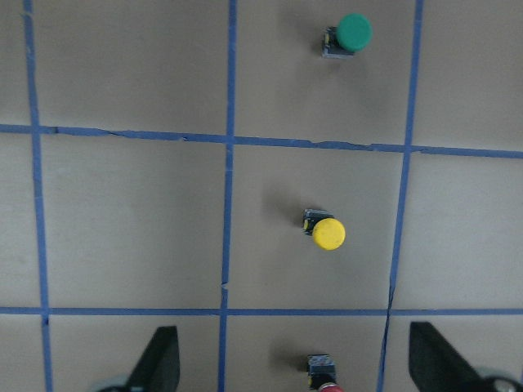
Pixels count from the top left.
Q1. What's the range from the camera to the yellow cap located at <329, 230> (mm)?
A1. About 445 mm.

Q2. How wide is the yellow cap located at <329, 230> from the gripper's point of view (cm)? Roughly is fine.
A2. About 4 cm.

